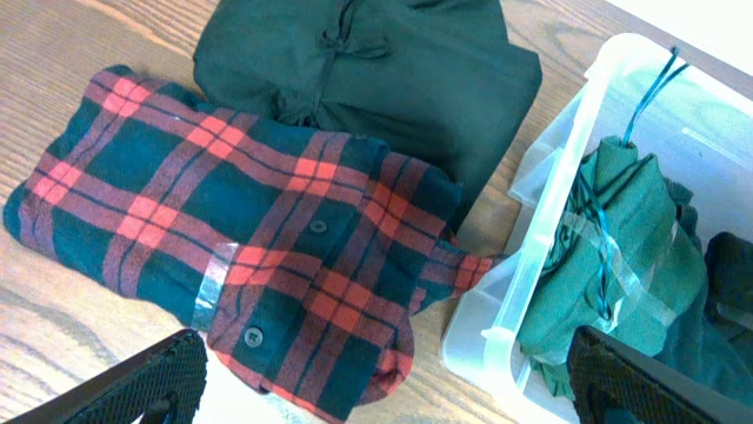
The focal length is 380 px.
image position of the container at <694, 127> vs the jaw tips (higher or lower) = higher
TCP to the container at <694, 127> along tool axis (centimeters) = 23
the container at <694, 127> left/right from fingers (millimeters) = 253 right
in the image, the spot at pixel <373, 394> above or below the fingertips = below
